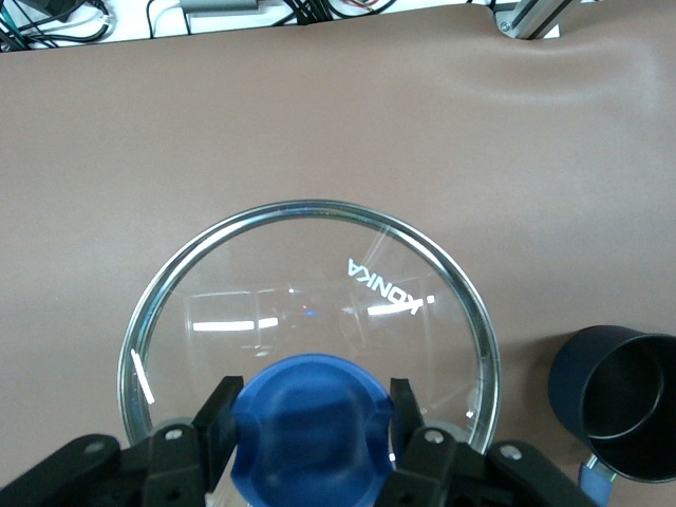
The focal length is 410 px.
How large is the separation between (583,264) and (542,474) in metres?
0.521

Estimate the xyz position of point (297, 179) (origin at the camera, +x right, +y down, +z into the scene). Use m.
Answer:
(-0.057, -0.102, 0.528)

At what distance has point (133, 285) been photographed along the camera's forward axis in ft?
1.721

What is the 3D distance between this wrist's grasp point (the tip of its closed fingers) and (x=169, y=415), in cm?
23.9

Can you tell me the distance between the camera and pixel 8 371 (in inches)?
20.57

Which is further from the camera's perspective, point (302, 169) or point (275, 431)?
point (302, 169)

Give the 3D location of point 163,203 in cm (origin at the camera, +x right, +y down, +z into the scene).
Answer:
(-22.9, -7.0, 52.4)

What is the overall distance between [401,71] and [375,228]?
0.415 m

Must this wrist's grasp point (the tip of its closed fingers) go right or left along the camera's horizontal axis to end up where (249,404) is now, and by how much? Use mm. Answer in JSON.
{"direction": "left", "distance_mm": 20}

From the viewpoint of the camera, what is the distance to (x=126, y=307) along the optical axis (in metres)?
0.525

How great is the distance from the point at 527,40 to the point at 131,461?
0.621 meters

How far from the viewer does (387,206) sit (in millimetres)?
531

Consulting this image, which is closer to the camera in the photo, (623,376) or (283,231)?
(283,231)

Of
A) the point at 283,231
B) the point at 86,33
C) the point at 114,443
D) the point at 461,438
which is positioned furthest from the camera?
the point at 86,33

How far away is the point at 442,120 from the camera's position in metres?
0.531

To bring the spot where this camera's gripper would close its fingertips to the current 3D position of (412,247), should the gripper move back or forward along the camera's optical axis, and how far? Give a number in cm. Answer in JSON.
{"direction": "forward", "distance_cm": 2.5}

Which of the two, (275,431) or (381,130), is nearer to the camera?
(275,431)

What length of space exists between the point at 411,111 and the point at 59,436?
62.1cm

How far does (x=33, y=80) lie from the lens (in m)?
0.517

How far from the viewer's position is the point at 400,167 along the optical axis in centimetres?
53.1

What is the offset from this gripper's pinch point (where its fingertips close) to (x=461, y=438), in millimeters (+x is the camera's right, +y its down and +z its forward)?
(62, 16, 13)

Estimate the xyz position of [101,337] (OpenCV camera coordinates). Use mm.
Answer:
(-309, 103, 525)

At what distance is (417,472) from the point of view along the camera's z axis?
93 millimetres

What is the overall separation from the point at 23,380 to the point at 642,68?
90.5 cm

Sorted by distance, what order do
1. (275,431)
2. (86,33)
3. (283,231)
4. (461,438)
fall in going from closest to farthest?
(275,431), (461,438), (283,231), (86,33)

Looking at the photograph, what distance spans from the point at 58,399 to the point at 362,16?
0.634 m

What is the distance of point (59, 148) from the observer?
519 mm
